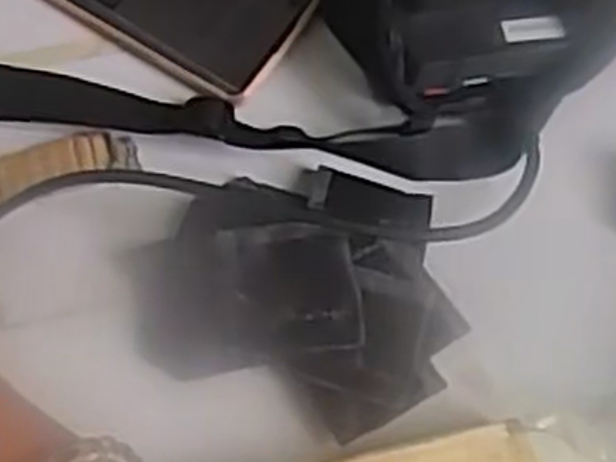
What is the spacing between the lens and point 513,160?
1.550 ft

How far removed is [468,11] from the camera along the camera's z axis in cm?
46.3

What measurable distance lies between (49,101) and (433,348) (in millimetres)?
190

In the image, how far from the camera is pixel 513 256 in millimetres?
457

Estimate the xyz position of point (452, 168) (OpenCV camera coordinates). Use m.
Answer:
(0.060, -0.027, 0.474)

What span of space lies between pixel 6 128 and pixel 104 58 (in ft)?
0.18

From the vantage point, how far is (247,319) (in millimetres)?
436

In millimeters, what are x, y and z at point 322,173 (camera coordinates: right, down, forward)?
(6, -25, 470)

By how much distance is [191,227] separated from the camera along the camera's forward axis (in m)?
0.44

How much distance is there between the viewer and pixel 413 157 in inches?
18.60

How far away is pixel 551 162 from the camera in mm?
473

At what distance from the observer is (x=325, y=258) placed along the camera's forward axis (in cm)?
43.4

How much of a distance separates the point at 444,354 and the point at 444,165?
83 mm

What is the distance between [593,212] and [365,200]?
9.3 cm

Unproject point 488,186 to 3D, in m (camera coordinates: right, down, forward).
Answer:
(0.074, -0.019, 0.472)

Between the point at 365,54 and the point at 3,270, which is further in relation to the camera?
the point at 365,54

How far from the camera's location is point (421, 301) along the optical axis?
440 millimetres

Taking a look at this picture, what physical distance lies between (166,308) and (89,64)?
11.6cm

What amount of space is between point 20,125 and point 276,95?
0.364ft
